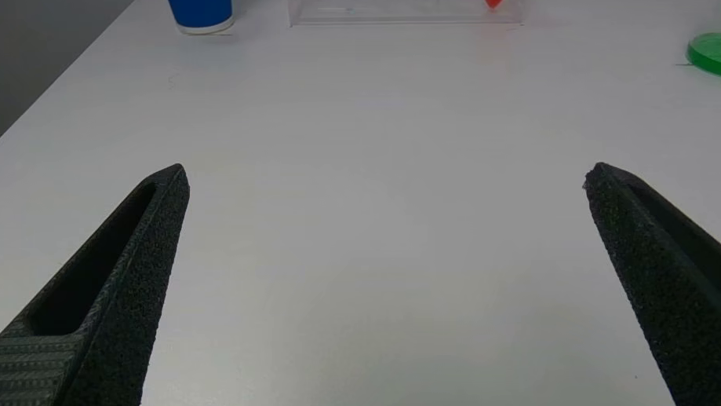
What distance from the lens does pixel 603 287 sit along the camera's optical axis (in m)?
0.269

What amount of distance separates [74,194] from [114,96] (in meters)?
0.127

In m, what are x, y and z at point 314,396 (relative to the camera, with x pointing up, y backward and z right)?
(-0.086, -0.228, -0.021)

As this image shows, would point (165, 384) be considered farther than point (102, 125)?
No

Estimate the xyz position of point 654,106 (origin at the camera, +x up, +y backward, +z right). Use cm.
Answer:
(7.6, -39.8, 23.1)

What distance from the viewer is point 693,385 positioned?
0.275ft

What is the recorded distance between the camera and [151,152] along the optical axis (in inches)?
14.37

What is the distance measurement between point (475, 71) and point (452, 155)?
0.417 ft

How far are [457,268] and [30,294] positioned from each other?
0.235m

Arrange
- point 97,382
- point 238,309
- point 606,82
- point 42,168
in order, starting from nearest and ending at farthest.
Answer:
1. point 97,382
2. point 238,309
3. point 42,168
4. point 606,82

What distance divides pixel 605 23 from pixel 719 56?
0.380 ft

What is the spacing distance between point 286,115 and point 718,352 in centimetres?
35.3

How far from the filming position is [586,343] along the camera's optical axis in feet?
0.801

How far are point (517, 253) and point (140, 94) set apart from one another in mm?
333

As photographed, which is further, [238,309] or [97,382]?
[238,309]

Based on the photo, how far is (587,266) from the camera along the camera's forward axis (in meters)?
0.279

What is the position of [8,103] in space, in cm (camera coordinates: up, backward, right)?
(17.4, -86.0, -61.5)

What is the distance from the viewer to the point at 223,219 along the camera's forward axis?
31.3 cm

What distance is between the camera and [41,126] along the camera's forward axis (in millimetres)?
395

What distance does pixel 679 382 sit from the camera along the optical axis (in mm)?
88

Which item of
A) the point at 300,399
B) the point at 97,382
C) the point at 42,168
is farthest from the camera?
the point at 42,168

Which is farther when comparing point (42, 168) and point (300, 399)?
point (42, 168)

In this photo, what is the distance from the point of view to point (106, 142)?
37.7 cm
